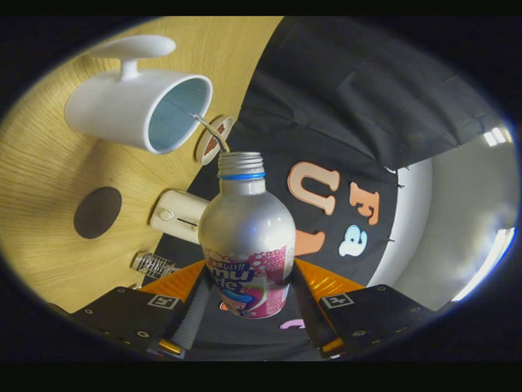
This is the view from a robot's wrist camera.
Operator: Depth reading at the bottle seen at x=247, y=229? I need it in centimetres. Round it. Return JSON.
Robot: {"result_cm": 10}
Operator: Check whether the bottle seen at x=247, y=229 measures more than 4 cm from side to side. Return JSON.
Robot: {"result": true}
